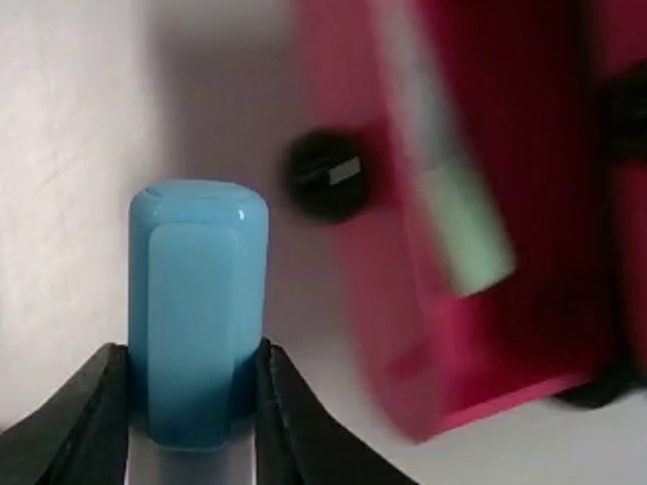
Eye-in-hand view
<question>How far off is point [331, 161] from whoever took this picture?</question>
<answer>22.8cm</answer>
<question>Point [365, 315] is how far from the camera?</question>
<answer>25.8cm</answer>
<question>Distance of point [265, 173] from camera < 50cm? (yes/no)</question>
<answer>yes</answer>
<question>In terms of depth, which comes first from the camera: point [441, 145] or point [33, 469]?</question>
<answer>point [33, 469]</answer>
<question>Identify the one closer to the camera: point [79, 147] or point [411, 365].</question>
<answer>point [411, 365]</answer>
